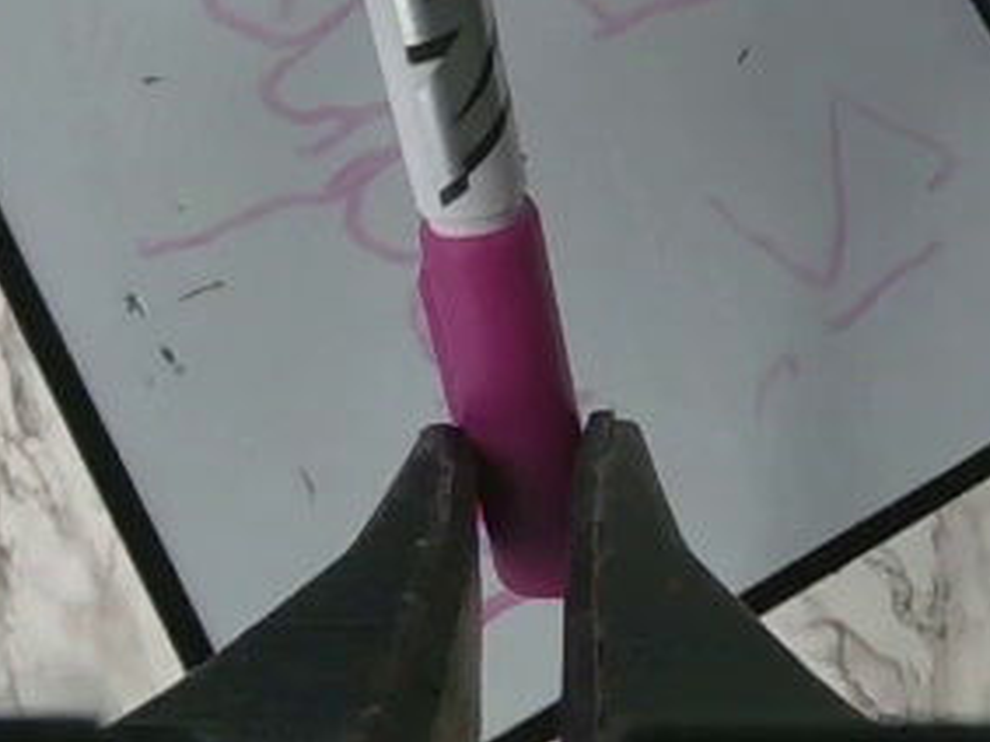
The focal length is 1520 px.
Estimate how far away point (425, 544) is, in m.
0.106
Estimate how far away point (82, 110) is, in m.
0.278
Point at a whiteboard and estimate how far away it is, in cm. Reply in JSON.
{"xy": [851, 274], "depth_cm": 31.0}
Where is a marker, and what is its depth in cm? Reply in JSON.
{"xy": [491, 292], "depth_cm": 13.4}
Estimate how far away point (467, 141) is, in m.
0.127
